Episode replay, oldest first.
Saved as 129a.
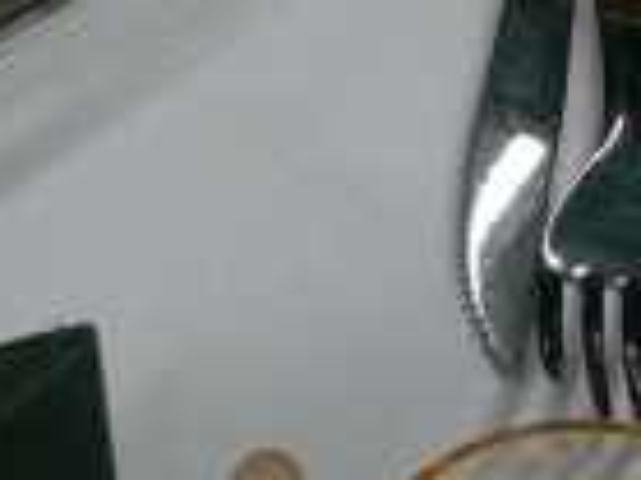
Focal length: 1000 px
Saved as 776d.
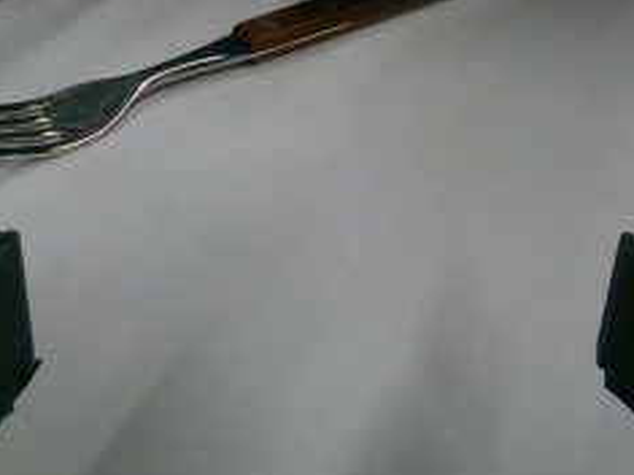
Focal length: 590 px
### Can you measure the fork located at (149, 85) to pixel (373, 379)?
Best guess: 11.0 cm.

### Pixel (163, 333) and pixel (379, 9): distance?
Around 14.4 cm, point to point.

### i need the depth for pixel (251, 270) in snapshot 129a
It's 16.3 cm away.

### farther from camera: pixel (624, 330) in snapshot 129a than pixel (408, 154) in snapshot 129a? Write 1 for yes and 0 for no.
0

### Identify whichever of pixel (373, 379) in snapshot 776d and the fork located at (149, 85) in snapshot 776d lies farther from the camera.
the fork located at (149, 85) in snapshot 776d

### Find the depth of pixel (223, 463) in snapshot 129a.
Pixel (223, 463) in snapshot 129a sits about 14.1 cm away.

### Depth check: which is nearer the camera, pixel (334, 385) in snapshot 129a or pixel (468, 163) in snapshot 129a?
It's pixel (334, 385) in snapshot 129a.

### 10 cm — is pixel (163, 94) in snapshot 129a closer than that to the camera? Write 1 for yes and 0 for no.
0

